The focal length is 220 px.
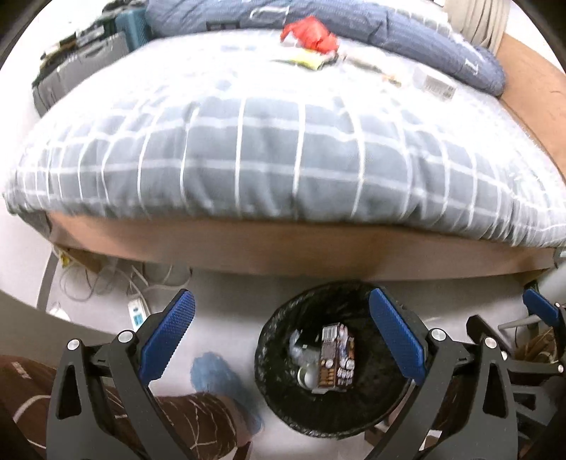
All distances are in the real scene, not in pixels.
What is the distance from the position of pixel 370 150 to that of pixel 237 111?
0.113 metres

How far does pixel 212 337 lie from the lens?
1.758 feet

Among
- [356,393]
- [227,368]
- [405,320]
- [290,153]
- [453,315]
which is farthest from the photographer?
[453,315]

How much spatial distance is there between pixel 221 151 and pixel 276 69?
0.504 ft

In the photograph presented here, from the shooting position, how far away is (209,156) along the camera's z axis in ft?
0.522

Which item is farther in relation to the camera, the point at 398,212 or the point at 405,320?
the point at 398,212

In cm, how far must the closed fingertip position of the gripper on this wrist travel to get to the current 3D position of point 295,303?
23.2

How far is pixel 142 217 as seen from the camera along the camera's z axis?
195 millimetres

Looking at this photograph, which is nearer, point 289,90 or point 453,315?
point 289,90

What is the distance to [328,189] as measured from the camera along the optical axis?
161mm

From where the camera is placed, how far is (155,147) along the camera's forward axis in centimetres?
15.9

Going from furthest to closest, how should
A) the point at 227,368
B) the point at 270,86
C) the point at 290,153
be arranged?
the point at 227,368, the point at 270,86, the point at 290,153

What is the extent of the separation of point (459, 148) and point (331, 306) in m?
0.351

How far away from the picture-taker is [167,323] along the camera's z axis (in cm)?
7.8

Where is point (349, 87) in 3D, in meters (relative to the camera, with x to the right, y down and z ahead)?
(0.080, -0.171, 0.205)

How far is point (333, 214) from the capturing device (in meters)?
0.173

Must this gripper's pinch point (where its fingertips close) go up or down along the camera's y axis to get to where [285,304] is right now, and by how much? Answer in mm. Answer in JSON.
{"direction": "down", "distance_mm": 83}

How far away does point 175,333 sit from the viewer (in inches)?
3.30

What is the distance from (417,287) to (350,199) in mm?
633

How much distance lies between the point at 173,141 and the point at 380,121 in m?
0.183

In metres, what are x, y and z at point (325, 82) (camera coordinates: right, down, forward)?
(0.052, -0.173, 0.204)

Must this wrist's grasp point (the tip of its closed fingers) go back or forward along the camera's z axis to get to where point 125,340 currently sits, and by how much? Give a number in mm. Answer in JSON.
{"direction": "back", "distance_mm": 71}

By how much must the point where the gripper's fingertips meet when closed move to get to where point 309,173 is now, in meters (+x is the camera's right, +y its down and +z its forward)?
(0.021, -0.079, 0.028)

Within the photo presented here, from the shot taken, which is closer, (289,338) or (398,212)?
(398,212)

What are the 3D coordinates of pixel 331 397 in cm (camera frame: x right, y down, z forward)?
(11.1, 36.6, 37.0)

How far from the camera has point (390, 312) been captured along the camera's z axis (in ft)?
0.276

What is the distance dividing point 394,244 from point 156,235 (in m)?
0.321
